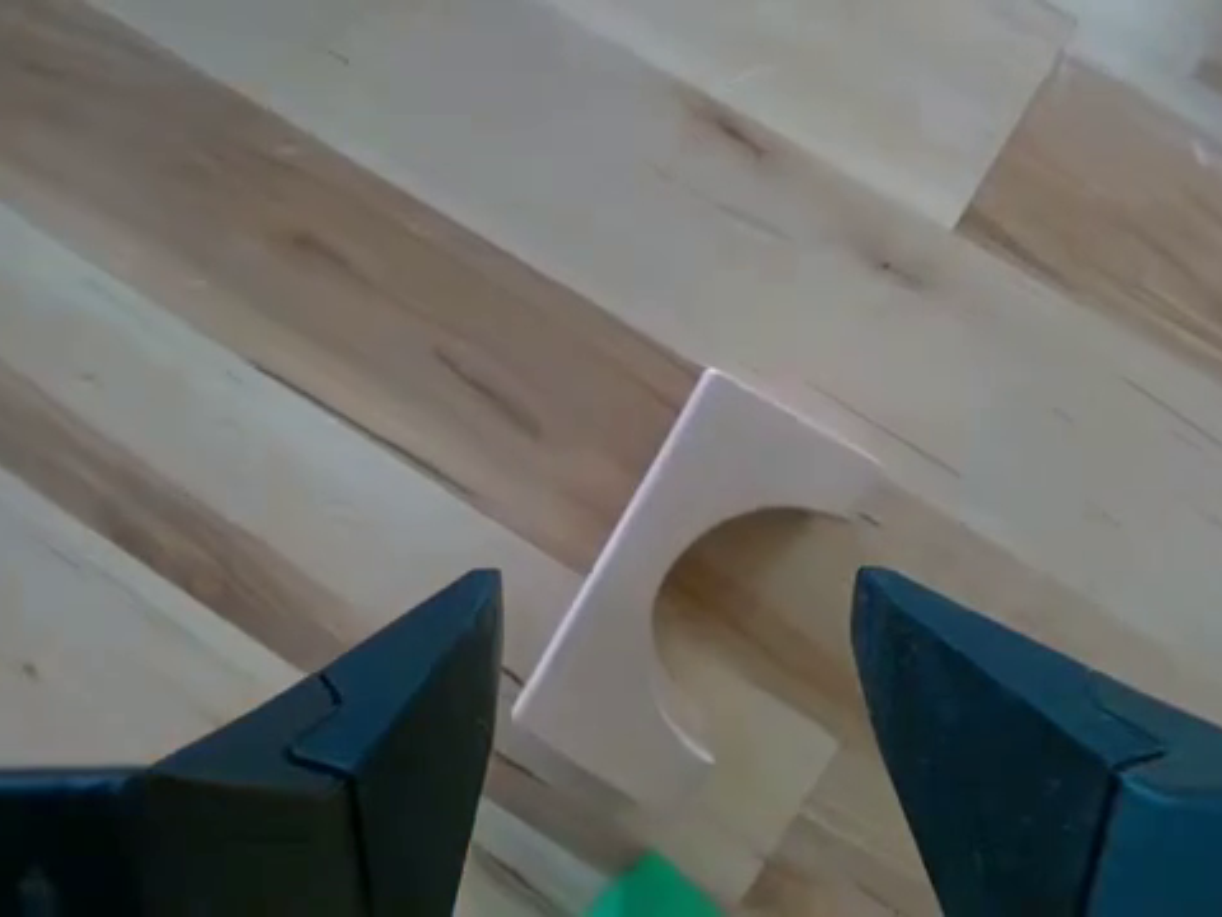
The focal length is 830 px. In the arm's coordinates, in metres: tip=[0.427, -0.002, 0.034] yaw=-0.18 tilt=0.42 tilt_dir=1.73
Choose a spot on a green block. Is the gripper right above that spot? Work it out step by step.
Green block: at (663, 882)
Where the gripper would land: (703, 570)
Offset right in the image ≈ -0.007 m
Offset up in the image ≈ -0.055 m
Image right, in the arm's axes = (cos(yaw), sin(yaw)) = (cos(-0.18), sin(-0.18)) = (0.984, -0.179)
Image up, in the arm's axes = (-sin(yaw), cos(yaw)) = (0.179, 0.984)
Move = offset right × image right + offset up × image up = -0.007 × (0.984, -0.179) + (-0.055) × (0.179, 0.984) = (-0.017, -0.053) m
Target = tip + move = (0.427, -0.002) + (-0.017, -0.053) = (0.410, -0.055) m
Distance to move = √((-0.017)² + (-0.053)²) = 0.056 m
Lined up (within 0.02 m)? 0.056 ≥ 0.02, so no
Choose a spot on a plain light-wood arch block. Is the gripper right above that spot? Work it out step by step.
Plain light-wood arch block: at (749, 459)
Where the gripper would land: (703, 570)
Offset right in the image ≈ 0.007 m
Offset up in the image ≈ 0.021 m
Image right, in the arm's axes = (cos(yaw), sin(yaw)) = (cos(-0.18), sin(-0.18)) = (0.984, -0.179)
Image up, in the arm's axes = (-sin(yaw), cos(yaw)) = (0.179, 0.984)
Move = offset right × image right + offset up × image up = 0.007 × (0.984, -0.179) + 0.021 × (0.179, 0.984) = (0.011, 0.019) m
Target = tip + move = (0.427, -0.002) + (0.011, 0.019) = (0.438, 0.017) m
Distance to move = √(0.011² + 0.019²) = 0.022 m
Lined up (within 0.02 m)? 0.022 ≥ 0.02, so no
